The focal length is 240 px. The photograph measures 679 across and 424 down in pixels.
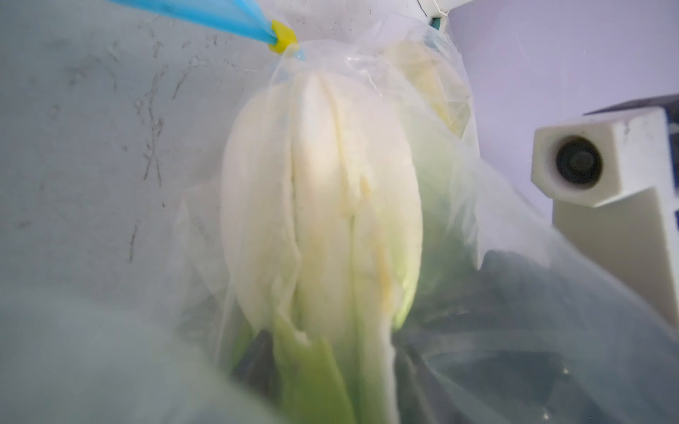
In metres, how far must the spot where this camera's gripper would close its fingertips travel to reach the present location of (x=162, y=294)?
0.07

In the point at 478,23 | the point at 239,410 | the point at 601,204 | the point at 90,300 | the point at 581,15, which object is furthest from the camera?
the point at 478,23

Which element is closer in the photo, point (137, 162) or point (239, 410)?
point (239, 410)

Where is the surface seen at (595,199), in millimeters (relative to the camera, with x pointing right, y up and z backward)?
(120, 4, -109)

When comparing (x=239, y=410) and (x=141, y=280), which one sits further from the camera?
(x=141, y=280)

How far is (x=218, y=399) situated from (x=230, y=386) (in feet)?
0.17

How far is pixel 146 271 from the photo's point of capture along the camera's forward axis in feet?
0.32

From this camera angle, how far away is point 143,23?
0.10 m

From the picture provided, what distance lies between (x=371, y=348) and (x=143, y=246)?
0.09 meters

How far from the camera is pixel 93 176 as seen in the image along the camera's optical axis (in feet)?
0.28

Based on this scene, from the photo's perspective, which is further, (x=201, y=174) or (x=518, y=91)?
(x=518, y=91)

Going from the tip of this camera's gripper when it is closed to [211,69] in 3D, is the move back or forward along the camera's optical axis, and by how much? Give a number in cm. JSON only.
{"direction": "forward", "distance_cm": 2.0}

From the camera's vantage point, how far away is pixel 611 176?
0.10m

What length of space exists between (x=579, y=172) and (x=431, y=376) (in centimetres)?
12.2

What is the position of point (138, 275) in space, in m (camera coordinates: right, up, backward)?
(-0.078, -0.025, -0.094)

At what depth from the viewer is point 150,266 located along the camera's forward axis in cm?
9.7

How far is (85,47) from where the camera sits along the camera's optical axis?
0.272 feet

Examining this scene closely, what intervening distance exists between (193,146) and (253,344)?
3.34 inches

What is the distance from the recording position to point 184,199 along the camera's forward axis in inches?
4.19

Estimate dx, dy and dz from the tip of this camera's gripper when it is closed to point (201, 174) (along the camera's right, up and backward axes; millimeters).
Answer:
(-63, 66, -17)

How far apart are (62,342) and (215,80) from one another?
11.2cm

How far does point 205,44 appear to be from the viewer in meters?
0.11

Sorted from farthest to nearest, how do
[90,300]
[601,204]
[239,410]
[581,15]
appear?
[581,15]
[601,204]
[90,300]
[239,410]

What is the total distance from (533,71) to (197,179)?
1.806 ft

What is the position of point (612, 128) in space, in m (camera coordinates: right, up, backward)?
(0.116, 0.031, -0.099)

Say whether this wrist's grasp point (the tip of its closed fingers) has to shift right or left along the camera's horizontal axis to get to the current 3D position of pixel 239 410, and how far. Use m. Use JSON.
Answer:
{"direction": "left", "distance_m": 0.024}

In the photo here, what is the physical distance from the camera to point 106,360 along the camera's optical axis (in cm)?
8.7
